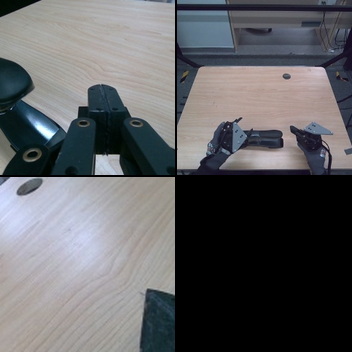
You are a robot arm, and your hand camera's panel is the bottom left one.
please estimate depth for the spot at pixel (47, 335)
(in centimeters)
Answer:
27.9cm.
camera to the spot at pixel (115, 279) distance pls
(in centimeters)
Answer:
30.4cm.
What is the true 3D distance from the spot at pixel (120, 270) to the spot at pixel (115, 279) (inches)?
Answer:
0.5in.
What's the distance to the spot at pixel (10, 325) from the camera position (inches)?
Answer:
11.9in.
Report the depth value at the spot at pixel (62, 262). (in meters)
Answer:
0.348m.
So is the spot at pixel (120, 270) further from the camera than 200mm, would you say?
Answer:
Yes.
